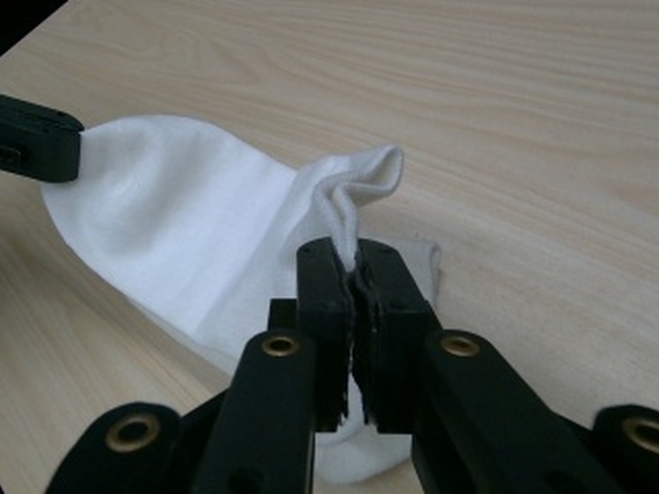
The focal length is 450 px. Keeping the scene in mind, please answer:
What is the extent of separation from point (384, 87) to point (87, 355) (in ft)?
0.664

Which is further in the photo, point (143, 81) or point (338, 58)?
point (143, 81)

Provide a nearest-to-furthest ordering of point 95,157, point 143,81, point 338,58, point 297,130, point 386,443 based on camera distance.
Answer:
1. point 386,443
2. point 95,157
3. point 297,130
4. point 338,58
5. point 143,81

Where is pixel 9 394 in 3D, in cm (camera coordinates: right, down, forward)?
(-15.2, 7.0, 20.2)

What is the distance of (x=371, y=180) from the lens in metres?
0.117

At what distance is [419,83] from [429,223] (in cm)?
8.9

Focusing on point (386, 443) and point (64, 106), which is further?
point (64, 106)

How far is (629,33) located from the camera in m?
0.221

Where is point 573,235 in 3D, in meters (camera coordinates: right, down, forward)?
(0.093, -0.004, 0.176)

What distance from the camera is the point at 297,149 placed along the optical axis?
23.8cm

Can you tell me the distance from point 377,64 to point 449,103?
5.4 centimetres

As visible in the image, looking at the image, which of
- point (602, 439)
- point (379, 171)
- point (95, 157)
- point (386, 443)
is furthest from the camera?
point (95, 157)

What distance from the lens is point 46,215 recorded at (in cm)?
26.4

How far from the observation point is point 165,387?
18.5 centimetres

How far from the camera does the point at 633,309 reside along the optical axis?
158 millimetres

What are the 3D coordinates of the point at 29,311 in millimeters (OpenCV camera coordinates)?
(-158, 34, 227)

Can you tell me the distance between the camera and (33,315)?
224 millimetres

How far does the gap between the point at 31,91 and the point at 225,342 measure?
0.322 m

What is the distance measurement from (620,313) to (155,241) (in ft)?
0.577

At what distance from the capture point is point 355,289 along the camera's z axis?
94mm

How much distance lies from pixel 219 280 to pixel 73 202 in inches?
2.76

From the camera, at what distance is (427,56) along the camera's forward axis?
0.249 m

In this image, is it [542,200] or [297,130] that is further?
[297,130]
